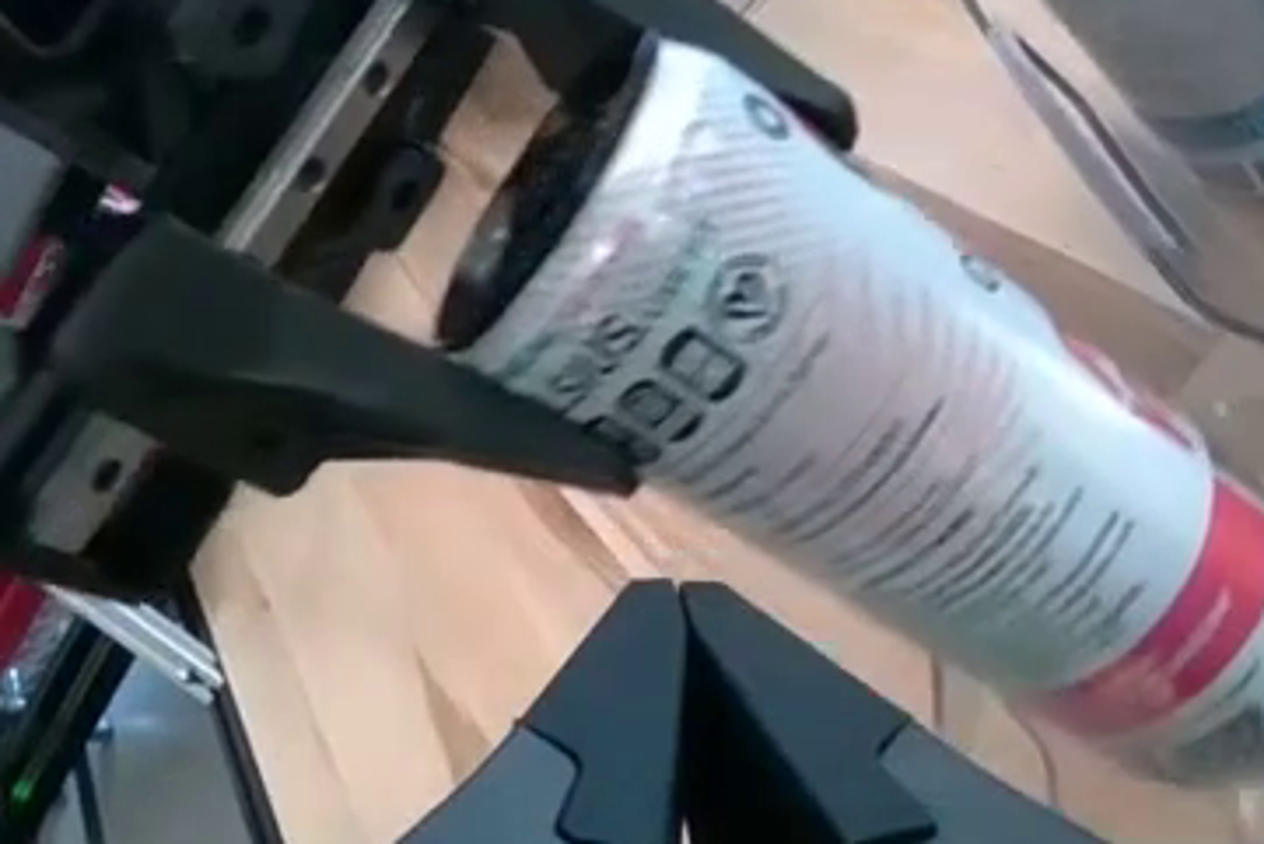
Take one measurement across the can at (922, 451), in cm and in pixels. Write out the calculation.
True span ≈ 4.9 cm
Edge pixels: (836, 586), (1025, 294)
Span in pixels = √((1025 - 836)² + (586 - 294)²) = 348 px
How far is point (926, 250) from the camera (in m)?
0.154
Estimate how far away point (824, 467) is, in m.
0.150
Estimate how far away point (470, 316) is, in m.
0.155
